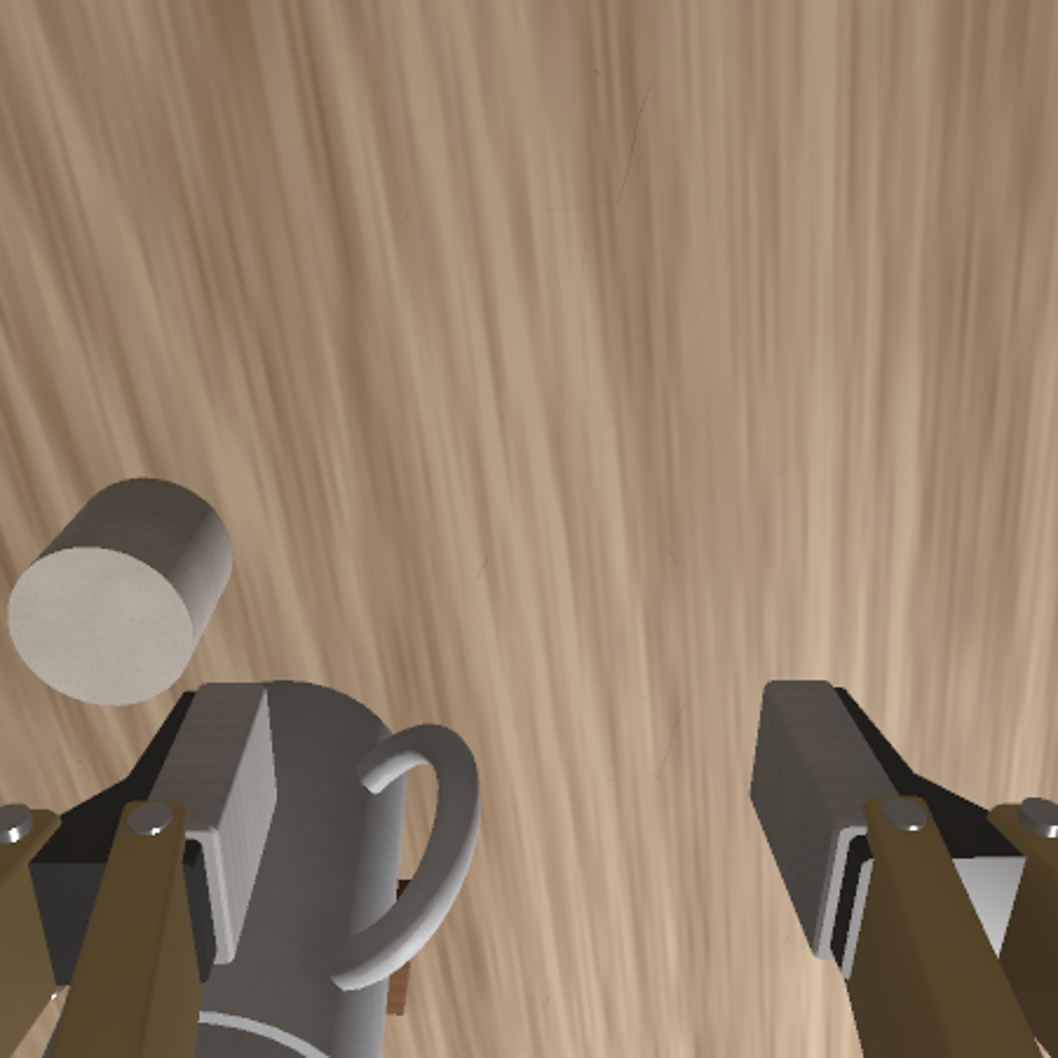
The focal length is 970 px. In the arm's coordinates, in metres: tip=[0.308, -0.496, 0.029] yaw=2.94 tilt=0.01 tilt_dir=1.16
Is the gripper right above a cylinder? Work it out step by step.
Cylinder: pixel (123, 592)
Going straight down, the gripper lands at: (493, 435)
Error right in the image ≈ -0.085 m
Error up in the image ≈ -0.023 m
Image right, in the arm's axes = (cos(yaw), sin(yaw)) = (cos(2.94), sin(2.94)) = (-0.980, 0.200)
Image up, in the arm's axes = (-sin(yaw), cos(yaw)) = (-0.200, -0.980)
Move = error right * image right + error up * image up = -0.085 * (-0.980, 0.200) + (-0.023) * (-0.200, -0.980) = (0.088, 0.006) m
Target = tip + move = (0.308, -0.496) + (0.088, 0.006) = (0.396, -0.490) m
Length of the move = sqrt(0.088^2 + 0.006^2) = 0.088 m
Lined up (within 0.02 m)? 0.088 >= 0.02, so no
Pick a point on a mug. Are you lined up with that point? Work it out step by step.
Mug: pixel (336, 880)
Going straight down, the gripper lands at: (493, 435)
Error right in the image ≈ -0.037 m
Error up in the image ≈ -0.083 m
Image right, in the arm's axes = (cos(yaw), sin(yaw)) = (cos(2.94), sin(2.94)) = (-0.980, 0.200)
Image up, in the arm's axes = (-sin(yaw), cos(yaw)) = (-0.200, -0.980)
Move = error right * image right + error up * image up = -0.037 * (-0.980, 0.200) + (-0.083) * (-0.200, -0.980) = (0.053, 0.074) m
Target = tip + move = (0.308, -0.496) + (0.053, 0.074) = (0.361, -0.422) m
Length of the move = sqrt(0.053^2 + 0.074^2) = 0.091 m
Lined up (within 0.02 m)? 0.091 >= 0.02, so no
